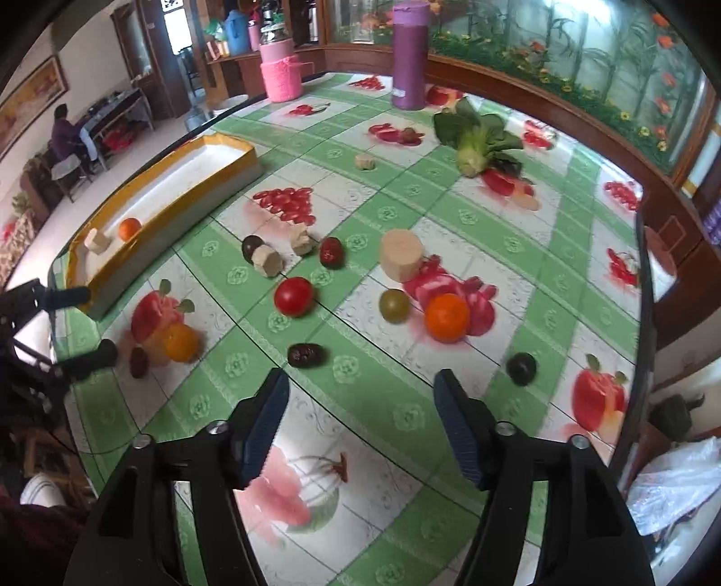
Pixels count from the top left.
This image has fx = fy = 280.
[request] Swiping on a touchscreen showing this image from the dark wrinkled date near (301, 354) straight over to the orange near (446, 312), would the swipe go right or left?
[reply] right
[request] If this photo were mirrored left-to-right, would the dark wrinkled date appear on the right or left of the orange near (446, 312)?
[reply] right
